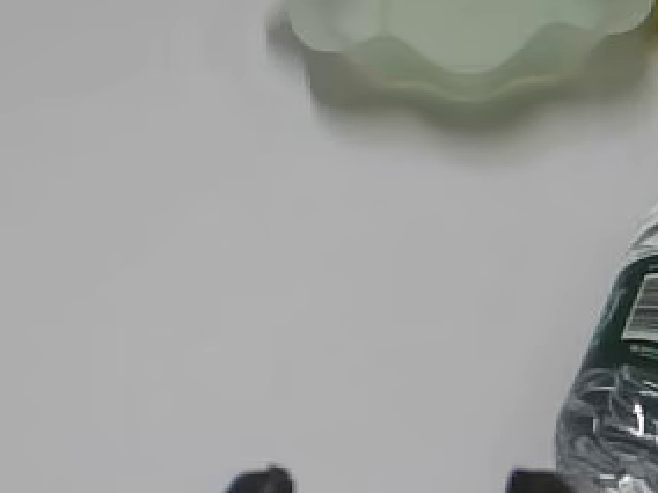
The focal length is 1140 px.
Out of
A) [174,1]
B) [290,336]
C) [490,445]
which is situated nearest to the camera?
[490,445]

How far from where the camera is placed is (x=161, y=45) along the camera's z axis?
588 millimetres

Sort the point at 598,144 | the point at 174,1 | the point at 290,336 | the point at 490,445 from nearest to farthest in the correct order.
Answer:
the point at 490,445
the point at 290,336
the point at 598,144
the point at 174,1

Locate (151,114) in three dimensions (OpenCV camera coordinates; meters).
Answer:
(-0.085, -0.064, 0.552)

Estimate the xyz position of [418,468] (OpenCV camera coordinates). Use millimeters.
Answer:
(32, 79, 405)

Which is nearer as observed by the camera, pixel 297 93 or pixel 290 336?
pixel 290 336

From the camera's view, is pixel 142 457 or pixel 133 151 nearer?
pixel 142 457

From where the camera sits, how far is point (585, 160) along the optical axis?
50.5 centimetres

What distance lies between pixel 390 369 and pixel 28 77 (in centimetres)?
26.1

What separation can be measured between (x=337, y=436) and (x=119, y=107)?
0.221 metres

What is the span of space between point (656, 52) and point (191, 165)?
233 mm

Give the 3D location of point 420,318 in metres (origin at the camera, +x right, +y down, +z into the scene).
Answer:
(0.037, 0.029, 0.452)

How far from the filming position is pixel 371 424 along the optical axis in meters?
0.419

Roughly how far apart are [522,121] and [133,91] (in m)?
0.191

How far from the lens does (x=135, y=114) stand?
0.552 m

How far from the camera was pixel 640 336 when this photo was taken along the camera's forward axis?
358 millimetres

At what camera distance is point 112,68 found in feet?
1.896

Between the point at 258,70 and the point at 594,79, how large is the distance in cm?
16.5

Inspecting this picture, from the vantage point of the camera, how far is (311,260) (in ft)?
1.568

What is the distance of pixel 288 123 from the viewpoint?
538 mm

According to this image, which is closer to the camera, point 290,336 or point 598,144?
point 290,336

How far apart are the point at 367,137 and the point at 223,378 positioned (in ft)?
0.480

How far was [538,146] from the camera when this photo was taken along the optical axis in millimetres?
514
